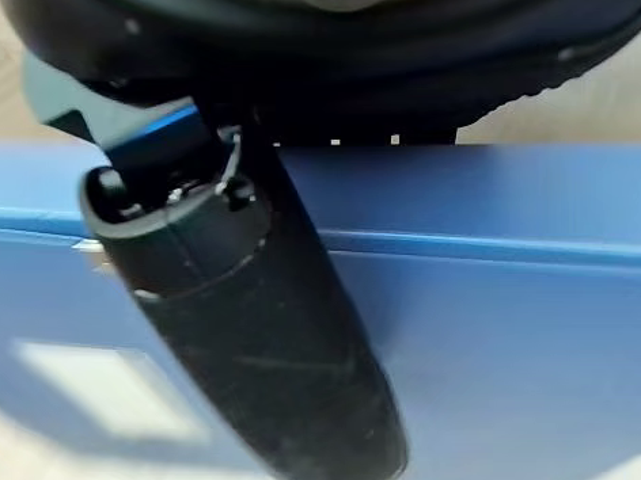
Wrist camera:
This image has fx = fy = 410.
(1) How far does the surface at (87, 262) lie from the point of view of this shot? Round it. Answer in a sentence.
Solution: It's roughly 9 cm from the lens.
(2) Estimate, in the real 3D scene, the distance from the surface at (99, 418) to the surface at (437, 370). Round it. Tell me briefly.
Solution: Roughly 16 cm.
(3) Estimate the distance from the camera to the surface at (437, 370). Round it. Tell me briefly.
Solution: Around 10 cm.
